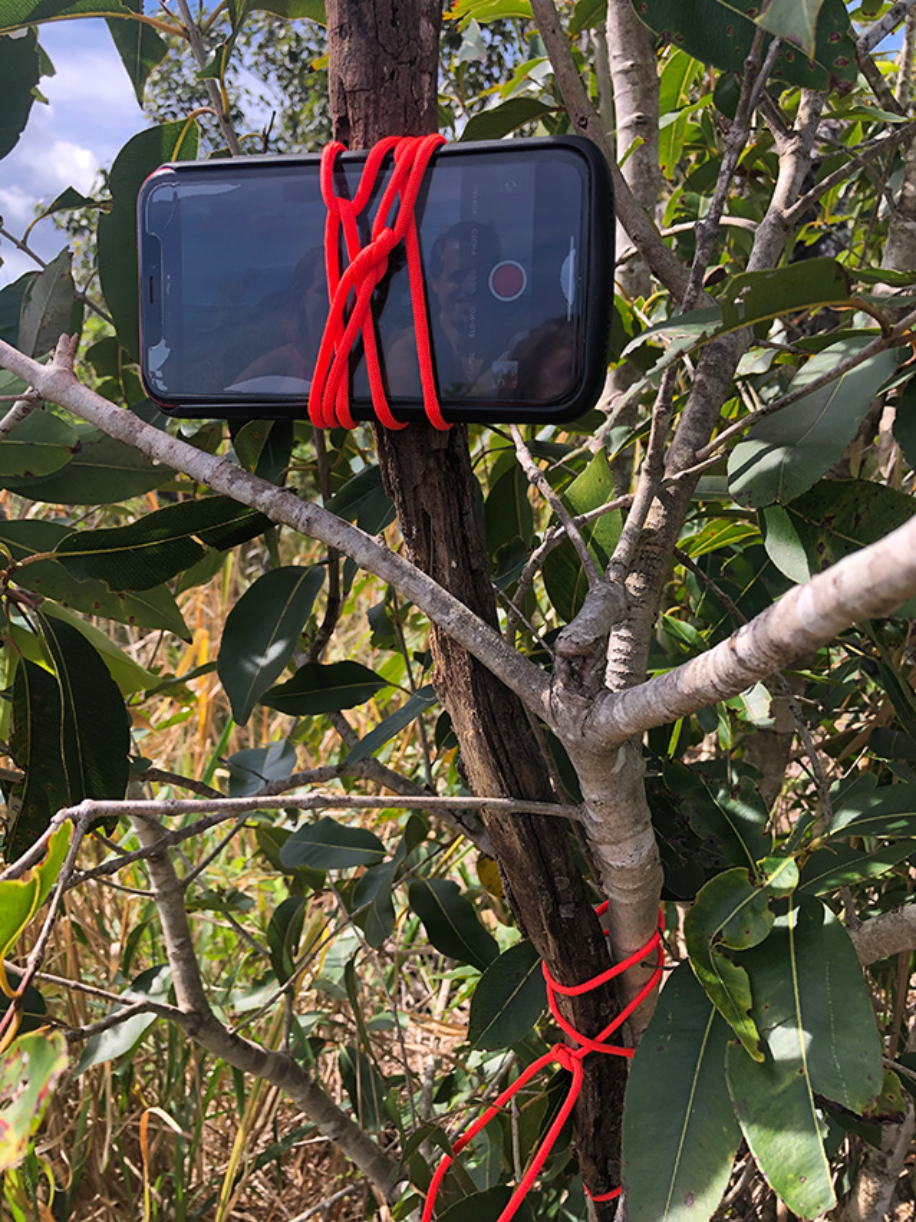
Find the depth of the forked tree branch @ 239,1044. Report lengths in centimetres.
=> 67.8cm
Is the black phone case's width under 4cm? Reply YES or NO.
=> NO
Please estimate the real-world length of the black phone case, taking its longest visible dimension. Report lengths in centimetres.
=> 15.3cm
Check whether the forked tree branch @ 239,1044 measures more than 3cm from side to side. Reply YES or NO.
=> NO
For my lab report, what is the width of the smartphone, in centimetres?
=> 8.9cm
What's the z-distance of the smartphone from the camera, in centimetres?
=> 48.9cm
